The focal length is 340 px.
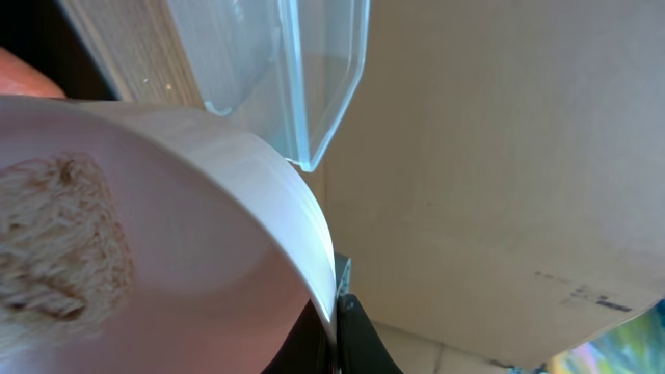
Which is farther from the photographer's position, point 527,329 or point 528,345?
point 528,345

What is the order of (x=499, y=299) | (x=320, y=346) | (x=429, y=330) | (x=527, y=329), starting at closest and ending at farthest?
(x=320, y=346), (x=499, y=299), (x=527, y=329), (x=429, y=330)

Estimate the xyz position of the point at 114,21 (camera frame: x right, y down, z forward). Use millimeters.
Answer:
(-126, -96, 193)

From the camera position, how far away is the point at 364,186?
77.4cm

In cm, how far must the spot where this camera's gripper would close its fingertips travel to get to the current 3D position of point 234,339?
6.1

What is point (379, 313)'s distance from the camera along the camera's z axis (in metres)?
1.295

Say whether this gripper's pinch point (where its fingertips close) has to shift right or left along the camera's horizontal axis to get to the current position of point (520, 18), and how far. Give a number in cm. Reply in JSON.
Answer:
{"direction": "right", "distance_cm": 24.6}

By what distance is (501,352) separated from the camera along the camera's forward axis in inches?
48.00

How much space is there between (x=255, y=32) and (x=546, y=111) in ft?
1.466

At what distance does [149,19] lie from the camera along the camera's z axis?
0.215 metres

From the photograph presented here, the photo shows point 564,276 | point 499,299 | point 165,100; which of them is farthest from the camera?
point 499,299

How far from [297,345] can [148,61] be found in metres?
0.227

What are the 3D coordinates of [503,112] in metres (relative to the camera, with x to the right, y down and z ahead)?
(0.273, -0.121, 0.540)

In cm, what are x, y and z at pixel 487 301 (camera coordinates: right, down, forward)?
(45.5, 33.6, 99.0)

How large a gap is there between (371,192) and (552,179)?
35.6 cm

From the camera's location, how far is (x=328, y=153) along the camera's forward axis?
733 mm

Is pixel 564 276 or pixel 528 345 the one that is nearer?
pixel 564 276

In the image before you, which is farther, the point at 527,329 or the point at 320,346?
the point at 527,329

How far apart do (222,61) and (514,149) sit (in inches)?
19.75

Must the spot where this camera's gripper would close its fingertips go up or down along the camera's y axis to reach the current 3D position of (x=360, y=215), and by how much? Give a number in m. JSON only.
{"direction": "down", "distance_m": 0.036}

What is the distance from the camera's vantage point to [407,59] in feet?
1.731

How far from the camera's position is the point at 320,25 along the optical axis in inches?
14.16

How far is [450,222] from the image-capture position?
77.4cm

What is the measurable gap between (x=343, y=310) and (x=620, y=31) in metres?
0.538

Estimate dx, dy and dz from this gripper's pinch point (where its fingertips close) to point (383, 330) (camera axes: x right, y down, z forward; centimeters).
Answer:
(20.7, 55.1, 128.2)

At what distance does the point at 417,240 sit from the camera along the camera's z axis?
866 millimetres

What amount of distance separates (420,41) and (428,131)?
0.165m
